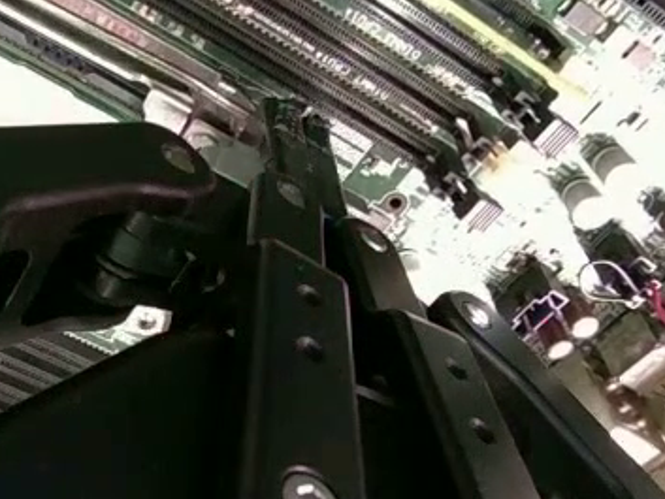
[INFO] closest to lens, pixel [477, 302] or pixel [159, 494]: pixel [159, 494]
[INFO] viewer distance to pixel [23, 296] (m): 0.10
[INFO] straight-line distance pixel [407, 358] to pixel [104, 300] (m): 0.05
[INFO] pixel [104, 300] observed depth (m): 0.11
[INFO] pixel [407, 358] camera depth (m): 0.10
